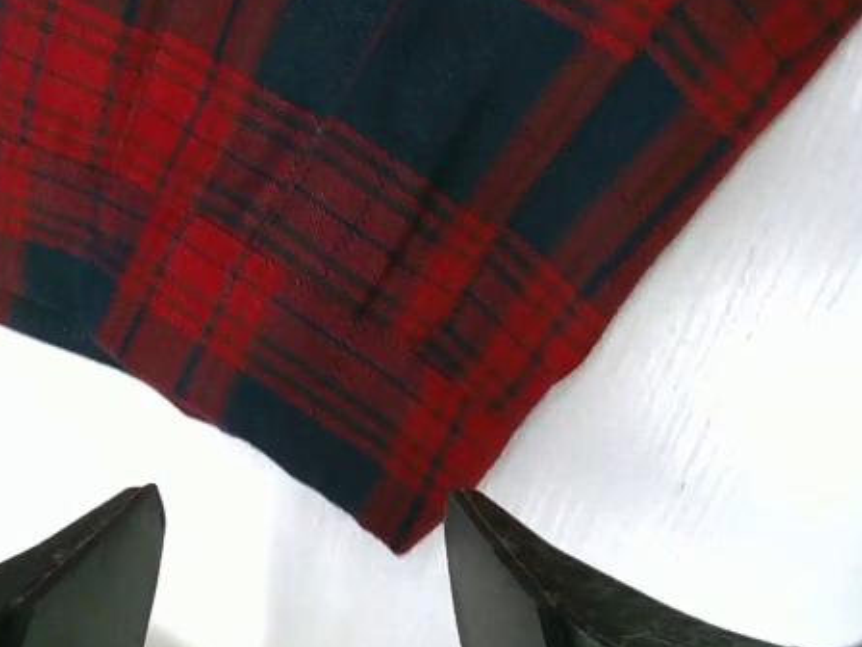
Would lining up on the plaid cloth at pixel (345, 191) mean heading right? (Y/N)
Y
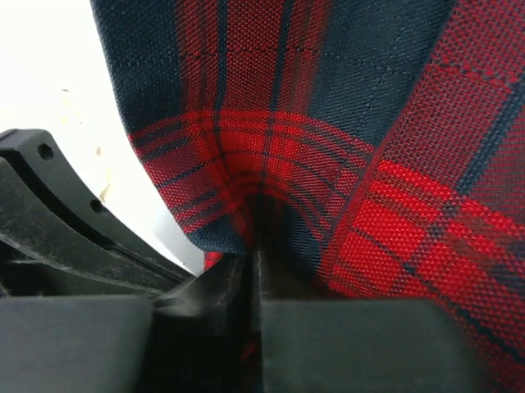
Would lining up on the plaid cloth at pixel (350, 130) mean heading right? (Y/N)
Y
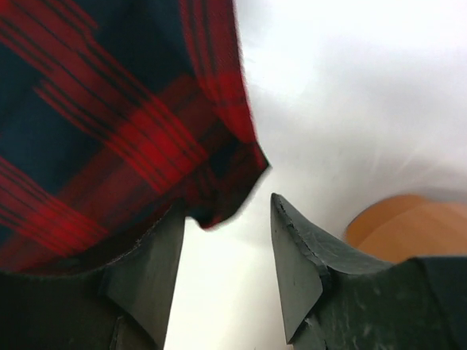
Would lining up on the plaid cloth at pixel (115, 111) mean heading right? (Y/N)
N
